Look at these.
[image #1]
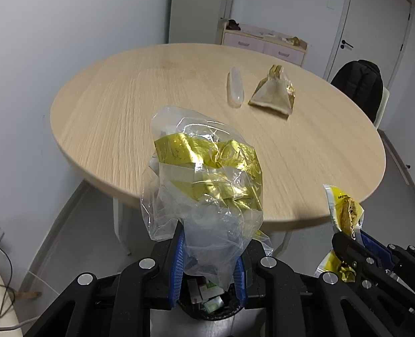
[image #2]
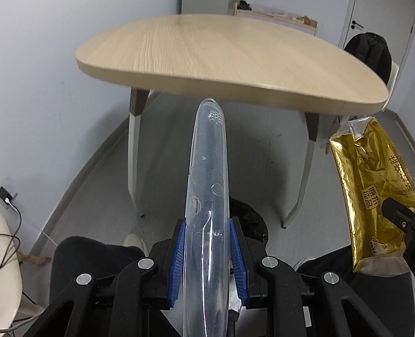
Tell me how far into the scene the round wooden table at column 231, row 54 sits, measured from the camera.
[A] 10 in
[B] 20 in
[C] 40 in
[A] 10 in
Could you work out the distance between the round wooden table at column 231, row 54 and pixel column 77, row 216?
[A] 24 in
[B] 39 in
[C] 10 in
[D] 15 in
[B] 39 in
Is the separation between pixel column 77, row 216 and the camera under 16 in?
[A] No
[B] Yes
[A] No
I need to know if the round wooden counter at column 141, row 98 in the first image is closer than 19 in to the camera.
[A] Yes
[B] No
[A] Yes
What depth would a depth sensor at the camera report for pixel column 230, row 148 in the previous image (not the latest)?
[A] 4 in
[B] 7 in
[A] 4 in
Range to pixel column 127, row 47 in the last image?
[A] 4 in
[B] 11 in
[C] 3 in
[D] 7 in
[B] 11 in
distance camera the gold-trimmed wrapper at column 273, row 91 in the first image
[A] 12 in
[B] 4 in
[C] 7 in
[A] 12 in
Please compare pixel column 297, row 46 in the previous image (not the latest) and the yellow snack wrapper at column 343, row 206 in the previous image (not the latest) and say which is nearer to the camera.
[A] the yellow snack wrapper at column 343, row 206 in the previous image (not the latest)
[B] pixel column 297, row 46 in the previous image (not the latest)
[A] the yellow snack wrapper at column 343, row 206 in the previous image (not the latest)
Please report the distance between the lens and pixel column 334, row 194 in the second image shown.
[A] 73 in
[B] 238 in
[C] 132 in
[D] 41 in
[D] 41 in
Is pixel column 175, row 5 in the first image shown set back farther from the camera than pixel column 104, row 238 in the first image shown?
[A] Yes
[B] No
[A] Yes
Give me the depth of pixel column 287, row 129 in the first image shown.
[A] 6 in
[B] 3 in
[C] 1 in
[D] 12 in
[D] 12 in
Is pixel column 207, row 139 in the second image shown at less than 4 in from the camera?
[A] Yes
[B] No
[B] No
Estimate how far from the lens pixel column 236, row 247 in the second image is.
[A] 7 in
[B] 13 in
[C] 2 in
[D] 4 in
[D] 4 in
